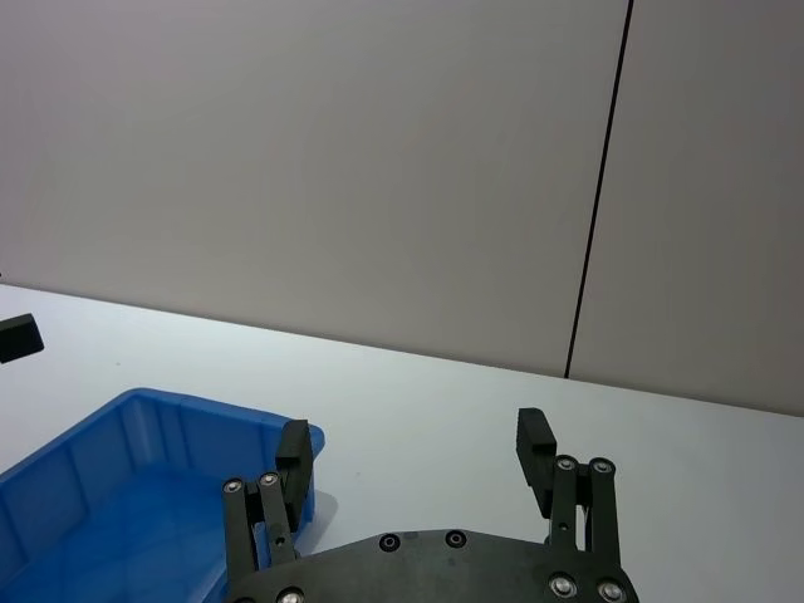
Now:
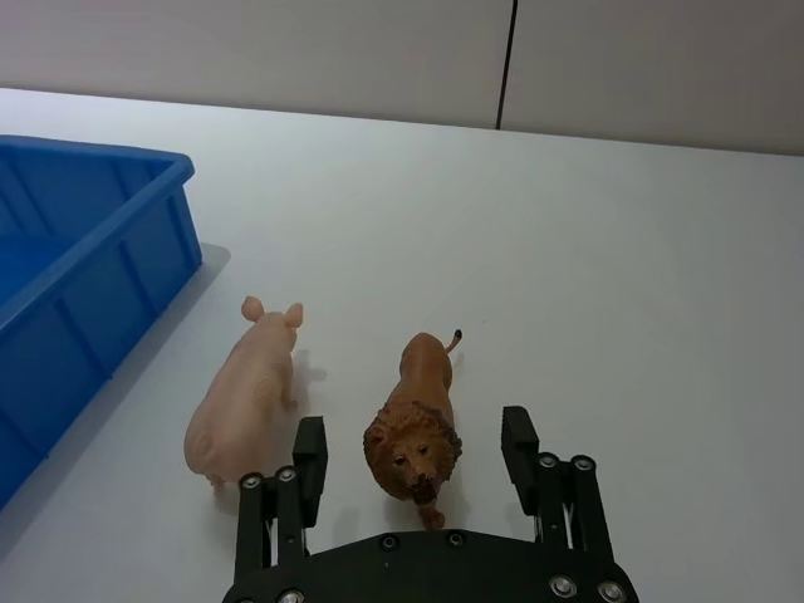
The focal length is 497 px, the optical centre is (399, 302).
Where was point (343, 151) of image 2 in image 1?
[431, 394]
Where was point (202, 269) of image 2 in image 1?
[315, 518]
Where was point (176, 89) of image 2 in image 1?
[289, 321]
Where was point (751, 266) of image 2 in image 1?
out of view
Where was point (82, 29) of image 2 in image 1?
[226, 275]
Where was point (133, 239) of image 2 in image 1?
hidden
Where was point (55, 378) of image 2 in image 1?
out of view
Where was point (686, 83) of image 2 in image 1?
[740, 352]
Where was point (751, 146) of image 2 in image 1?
out of view
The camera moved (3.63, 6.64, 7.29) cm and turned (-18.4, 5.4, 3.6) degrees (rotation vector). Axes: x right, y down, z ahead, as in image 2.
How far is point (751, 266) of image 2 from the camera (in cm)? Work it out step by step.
In image 1: out of view, so can't triangulate
Depth ≈ 33.8 cm
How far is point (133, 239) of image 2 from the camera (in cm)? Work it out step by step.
In image 1: hidden, so can't triangulate
Depth ≈ 25.6 cm
